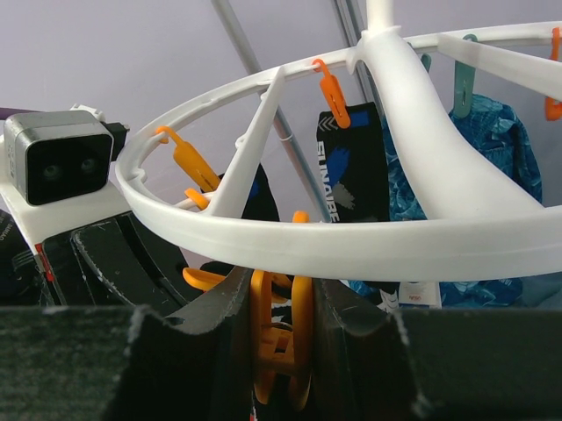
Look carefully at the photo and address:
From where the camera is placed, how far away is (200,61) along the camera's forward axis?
20.21 inches

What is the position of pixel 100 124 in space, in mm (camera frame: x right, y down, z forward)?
(-99, -47, 182)

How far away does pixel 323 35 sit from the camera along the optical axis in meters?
0.56

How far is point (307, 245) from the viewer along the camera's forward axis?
99mm

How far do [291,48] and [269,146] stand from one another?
167mm

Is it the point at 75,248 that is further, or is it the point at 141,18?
the point at 141,18

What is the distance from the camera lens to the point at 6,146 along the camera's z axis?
16.5cm

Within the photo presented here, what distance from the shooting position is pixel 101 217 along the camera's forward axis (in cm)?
18.7

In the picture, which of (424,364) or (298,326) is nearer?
(424,364)

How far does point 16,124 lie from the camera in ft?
0.52

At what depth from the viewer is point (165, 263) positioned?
0.19 m

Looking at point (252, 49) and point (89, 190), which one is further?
point (252, 49)

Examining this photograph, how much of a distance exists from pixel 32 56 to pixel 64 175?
38.6 centimetres

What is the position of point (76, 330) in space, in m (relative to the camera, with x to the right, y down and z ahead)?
(-0.020, 0.011, 0.033)

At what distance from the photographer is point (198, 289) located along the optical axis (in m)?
0.19

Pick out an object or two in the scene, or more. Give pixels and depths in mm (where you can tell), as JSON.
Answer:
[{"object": "white round plastic drying hanger", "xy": [351, 250]}, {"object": "orange plastic clip", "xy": [279, 351], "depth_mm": 110}]

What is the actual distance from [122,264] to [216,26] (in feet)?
1.45

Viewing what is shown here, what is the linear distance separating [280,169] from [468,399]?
638mm
